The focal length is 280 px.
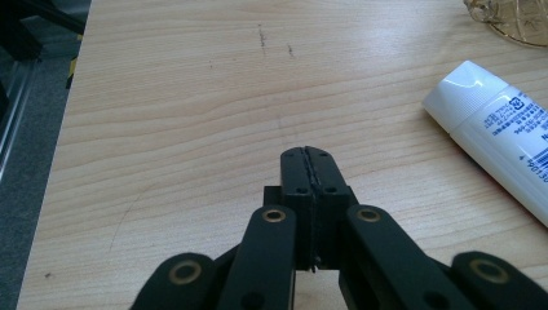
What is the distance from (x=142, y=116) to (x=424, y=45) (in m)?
0.222

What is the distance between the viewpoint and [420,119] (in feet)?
0.613

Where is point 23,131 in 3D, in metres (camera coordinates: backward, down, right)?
(-1.069, -0.093, -0.962)

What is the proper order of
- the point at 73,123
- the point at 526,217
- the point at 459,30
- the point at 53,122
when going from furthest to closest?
the point at 53,122, the point at 459,30, the point at 73,123, the point at 526,217

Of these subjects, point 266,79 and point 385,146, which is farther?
point 266,79

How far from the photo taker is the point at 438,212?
15.5cm

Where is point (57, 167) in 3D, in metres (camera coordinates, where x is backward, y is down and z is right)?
(-0.177, 0.008, -0.138)

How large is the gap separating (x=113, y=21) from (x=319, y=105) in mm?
203

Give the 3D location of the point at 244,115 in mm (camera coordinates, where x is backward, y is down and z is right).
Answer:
(-193, -27, -20)

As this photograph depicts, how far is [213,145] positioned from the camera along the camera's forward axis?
0.595 ft

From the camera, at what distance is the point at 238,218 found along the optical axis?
157mm

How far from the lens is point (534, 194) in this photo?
14.1 centimetres

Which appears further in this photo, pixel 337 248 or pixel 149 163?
pixel 149 163

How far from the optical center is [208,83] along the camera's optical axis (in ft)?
0.684

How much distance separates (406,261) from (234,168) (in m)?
0.127

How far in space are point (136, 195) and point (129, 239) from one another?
0.026m

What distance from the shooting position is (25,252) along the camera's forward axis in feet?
2.740

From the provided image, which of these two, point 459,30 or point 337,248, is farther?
point 459,30

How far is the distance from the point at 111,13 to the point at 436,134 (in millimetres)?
289

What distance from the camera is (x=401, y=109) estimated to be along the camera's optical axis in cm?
19.2

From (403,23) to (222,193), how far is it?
207mm

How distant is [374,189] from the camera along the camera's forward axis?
163mm

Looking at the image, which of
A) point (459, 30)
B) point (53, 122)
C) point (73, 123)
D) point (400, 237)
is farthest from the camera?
point (53, 122)
